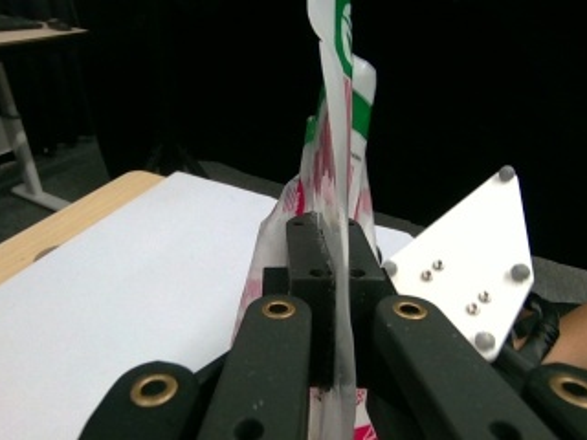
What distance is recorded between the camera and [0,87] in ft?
5.294

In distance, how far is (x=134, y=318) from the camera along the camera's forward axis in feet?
1.367

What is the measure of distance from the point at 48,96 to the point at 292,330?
263.6 centimetres

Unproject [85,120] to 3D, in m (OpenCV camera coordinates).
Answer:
(-1.296, -0.622, 2.435)

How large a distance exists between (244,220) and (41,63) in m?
2.179

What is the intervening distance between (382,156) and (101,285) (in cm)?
116.6

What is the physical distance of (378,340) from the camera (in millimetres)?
72

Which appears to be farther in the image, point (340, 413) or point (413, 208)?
point (413, 208)

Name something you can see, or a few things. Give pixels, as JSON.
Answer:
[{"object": "bag", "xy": [336, 138]}]

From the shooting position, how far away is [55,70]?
2182 millimetres

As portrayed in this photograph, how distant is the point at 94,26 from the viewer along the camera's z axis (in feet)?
4.615

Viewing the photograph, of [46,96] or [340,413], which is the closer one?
[340,413]

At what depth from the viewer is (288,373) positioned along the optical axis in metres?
0.058

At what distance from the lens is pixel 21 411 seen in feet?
1.067

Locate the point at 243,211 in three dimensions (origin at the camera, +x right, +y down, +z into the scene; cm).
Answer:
(-7.7, -1.2, 60.0)

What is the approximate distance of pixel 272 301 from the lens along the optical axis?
0.075 metres

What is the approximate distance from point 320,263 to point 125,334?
0.370 m

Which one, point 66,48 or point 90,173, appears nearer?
point 66,48
